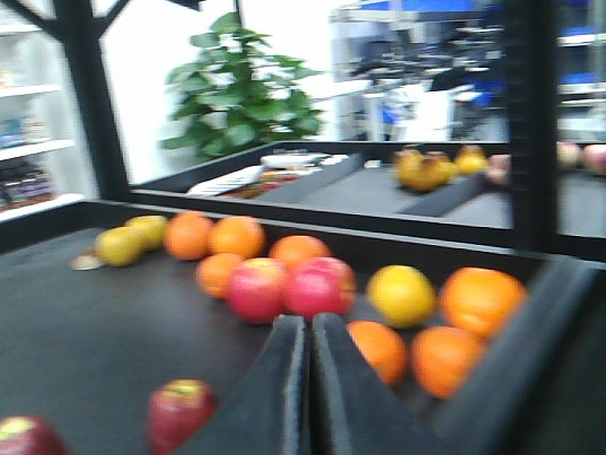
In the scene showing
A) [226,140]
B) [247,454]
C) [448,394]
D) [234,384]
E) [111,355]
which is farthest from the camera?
[226,140]

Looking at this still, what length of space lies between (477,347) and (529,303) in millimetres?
113

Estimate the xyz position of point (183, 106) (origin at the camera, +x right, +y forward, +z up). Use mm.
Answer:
(-655, 3044, 660)

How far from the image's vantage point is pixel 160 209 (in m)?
1.26

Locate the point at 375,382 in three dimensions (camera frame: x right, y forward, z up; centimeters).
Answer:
(1.2, 9.0, -2.5)

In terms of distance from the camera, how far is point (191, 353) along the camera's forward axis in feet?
2.43

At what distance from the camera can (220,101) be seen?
9.170 feet

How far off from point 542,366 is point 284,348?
0.49 m

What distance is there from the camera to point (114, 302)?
0.94 metres

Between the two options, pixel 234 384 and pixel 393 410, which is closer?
pixel 393 410

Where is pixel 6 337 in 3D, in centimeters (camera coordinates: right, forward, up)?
(-44.4, 84.6, -16.4)

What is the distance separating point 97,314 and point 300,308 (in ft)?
1.17

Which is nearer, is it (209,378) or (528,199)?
(209,378)

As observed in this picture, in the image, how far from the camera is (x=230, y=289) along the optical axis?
78.9 cm

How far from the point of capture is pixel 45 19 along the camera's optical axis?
4.103 feet

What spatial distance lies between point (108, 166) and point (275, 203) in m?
0.51

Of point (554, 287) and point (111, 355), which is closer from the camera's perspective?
point (554, 287)

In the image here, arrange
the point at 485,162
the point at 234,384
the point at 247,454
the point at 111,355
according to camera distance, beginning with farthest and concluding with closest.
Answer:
the point at 485,162 → the point at 111,355 → the point at 234,384 → the point at 247,454

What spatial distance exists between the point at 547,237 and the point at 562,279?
0.402ft

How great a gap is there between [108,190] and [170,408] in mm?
1044

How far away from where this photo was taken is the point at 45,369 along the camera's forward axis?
0.74 metres

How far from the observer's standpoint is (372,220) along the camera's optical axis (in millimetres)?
1031

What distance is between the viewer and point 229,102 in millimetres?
2774
